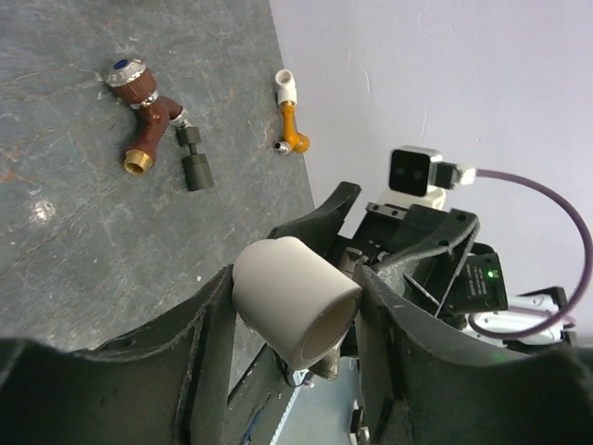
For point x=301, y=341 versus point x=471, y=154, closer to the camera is point x=301, y=341.
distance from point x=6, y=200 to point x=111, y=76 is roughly 5.6 inches
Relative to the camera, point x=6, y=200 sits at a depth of 9.4 inches.
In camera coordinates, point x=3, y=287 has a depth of 9.1 inches.
